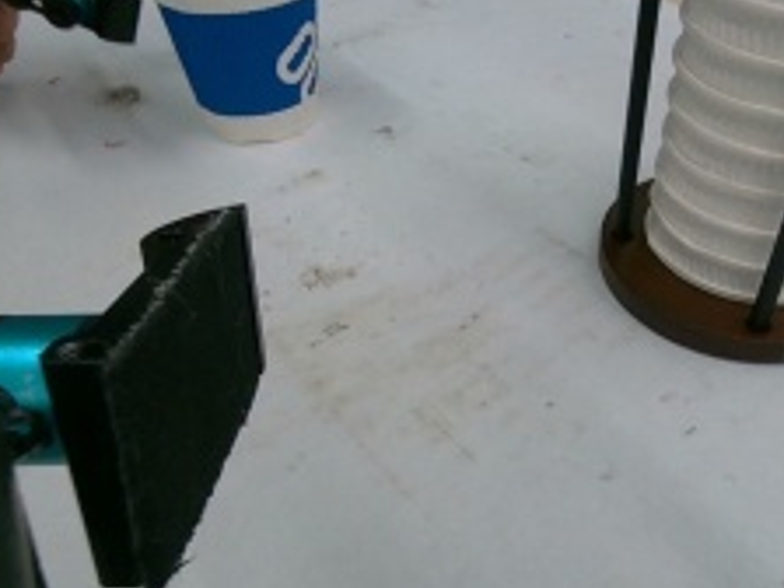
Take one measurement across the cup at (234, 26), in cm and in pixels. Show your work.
Physical size ~ 6.5 cm
Endpoints: (169, 26), (316, 26)
Size in pixels = 316 - 169 = 147 px
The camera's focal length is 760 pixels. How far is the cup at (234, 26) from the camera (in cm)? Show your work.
Distance = focal length * physical size / size in pixels = 760 * 6.5 / 147 = 33.6 cm
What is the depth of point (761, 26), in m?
0.210
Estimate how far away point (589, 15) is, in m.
0.496
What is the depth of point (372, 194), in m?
0.342
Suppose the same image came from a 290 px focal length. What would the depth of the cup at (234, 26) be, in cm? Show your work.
Distance = focal length * physical size / size in pixels = 290 * 6.5 / 147 = 12.8 cm
